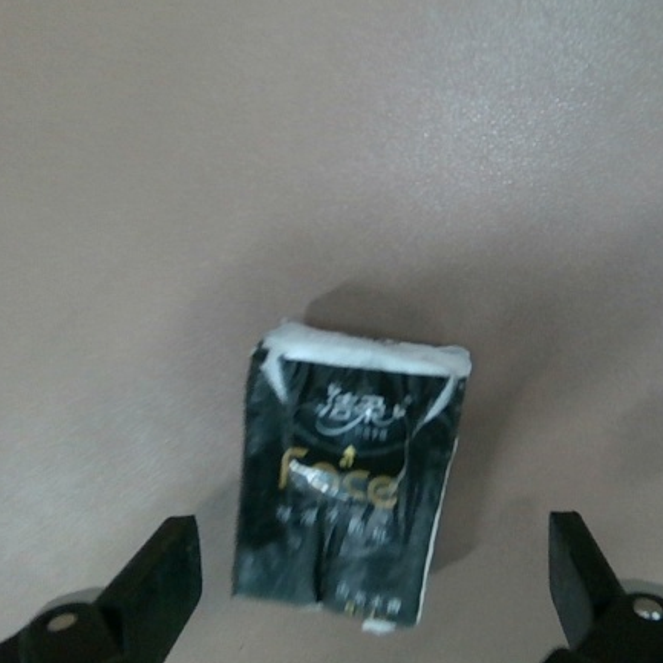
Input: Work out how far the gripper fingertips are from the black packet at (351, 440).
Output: 30 millimeters
